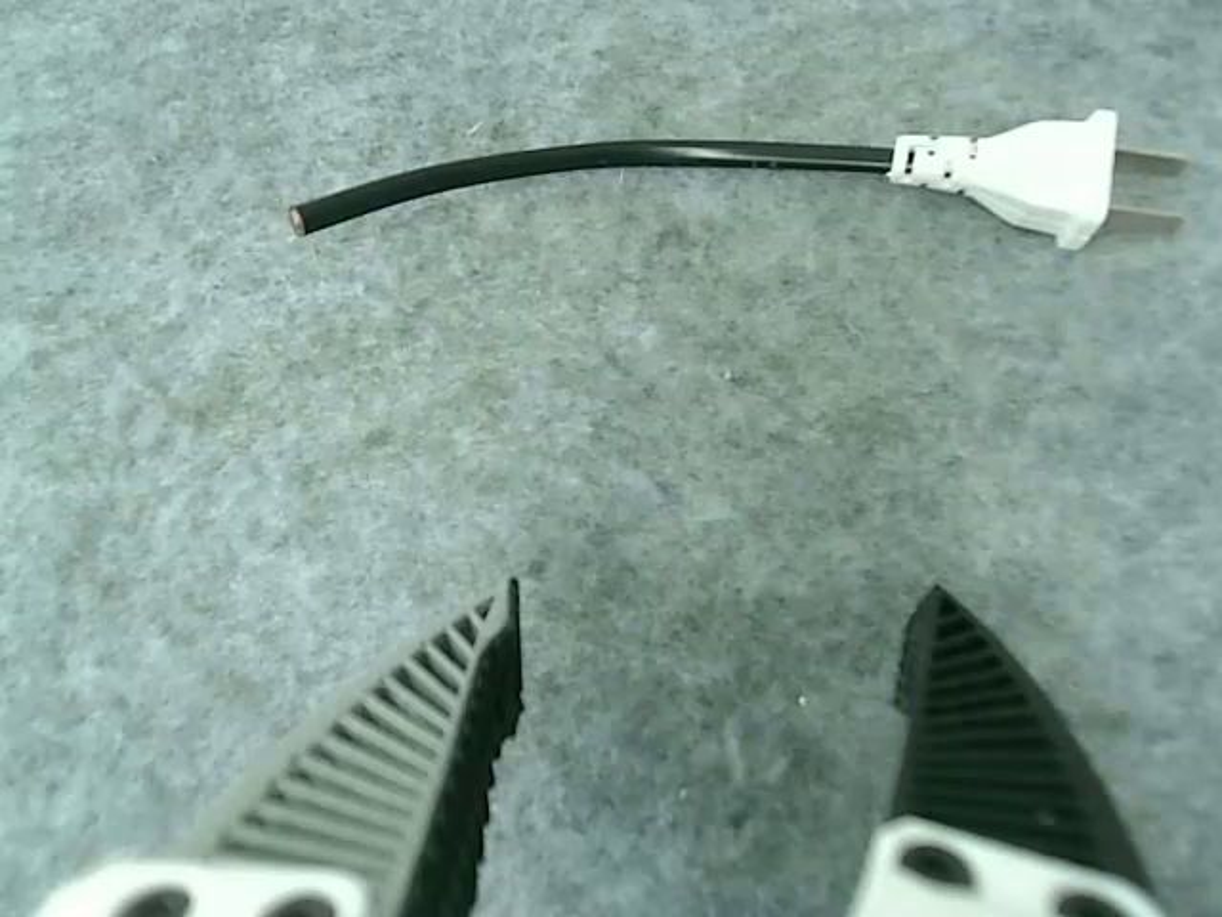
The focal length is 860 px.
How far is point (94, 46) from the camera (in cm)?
21.2
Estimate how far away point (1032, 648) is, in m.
0.14
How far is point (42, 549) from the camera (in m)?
0.17
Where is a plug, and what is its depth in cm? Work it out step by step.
Location: (1041, 172)
Endpoints: (1031, 123), (1046, 232)
Size in the image = sqrt((1046 - 1031)^2 + (232 - 123)^2) = 110 px
Actual size: about 2.1 cm
Distance = focal length * actual size / size in the image = 860 * 2.1 / 110 = 16.4 cm
